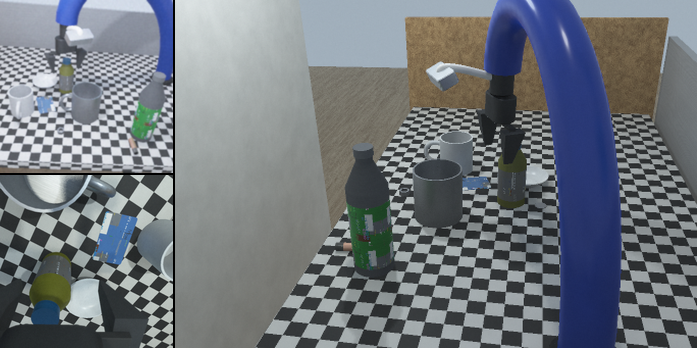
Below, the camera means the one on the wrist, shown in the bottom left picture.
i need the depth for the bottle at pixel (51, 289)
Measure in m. Around 0.172 m.
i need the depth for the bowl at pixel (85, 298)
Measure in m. Around 0.304 m.
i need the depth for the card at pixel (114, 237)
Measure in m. Around 0.259 m.
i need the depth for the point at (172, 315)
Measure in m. Around 0.348 m.
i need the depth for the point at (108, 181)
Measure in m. Around 0.223 m.
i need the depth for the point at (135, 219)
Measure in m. Around 0.250 m.
